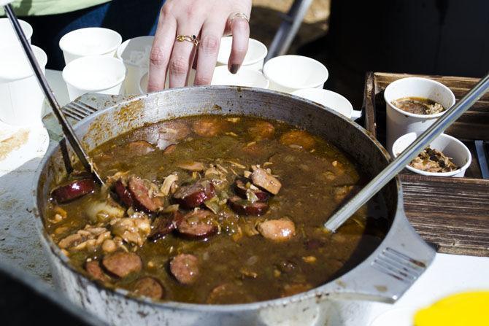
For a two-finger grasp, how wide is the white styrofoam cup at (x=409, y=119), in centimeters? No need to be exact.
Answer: 8
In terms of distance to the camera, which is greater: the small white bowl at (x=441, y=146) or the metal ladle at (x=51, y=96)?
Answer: small white bowl
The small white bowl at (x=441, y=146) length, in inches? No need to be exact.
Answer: 4
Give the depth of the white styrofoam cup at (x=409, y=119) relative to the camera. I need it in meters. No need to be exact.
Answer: 1.03
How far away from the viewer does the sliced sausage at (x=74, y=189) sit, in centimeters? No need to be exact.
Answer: 78
